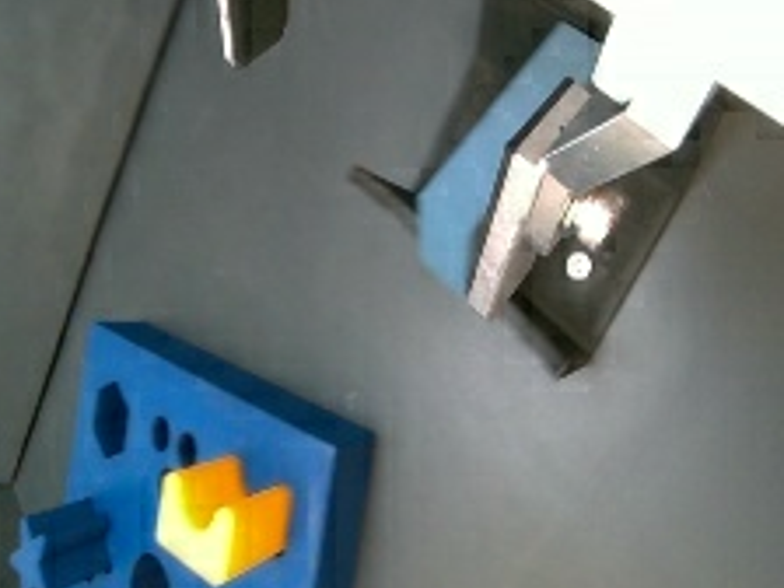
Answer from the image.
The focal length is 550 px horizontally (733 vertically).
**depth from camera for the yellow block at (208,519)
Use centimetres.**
29.6 cm.

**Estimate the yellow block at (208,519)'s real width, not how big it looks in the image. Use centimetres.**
6.9 cm.

